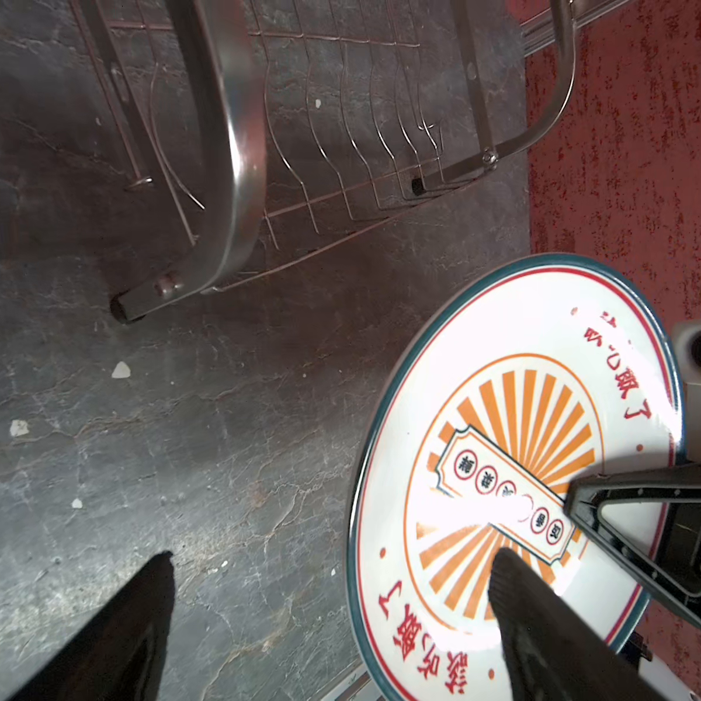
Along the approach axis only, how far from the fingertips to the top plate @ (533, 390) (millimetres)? About 77mm
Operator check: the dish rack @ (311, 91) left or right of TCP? Left
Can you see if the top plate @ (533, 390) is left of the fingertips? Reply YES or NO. NO
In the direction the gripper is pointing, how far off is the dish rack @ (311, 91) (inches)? About 12in
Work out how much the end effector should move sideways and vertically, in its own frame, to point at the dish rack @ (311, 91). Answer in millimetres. Left 17mm and up 117mm
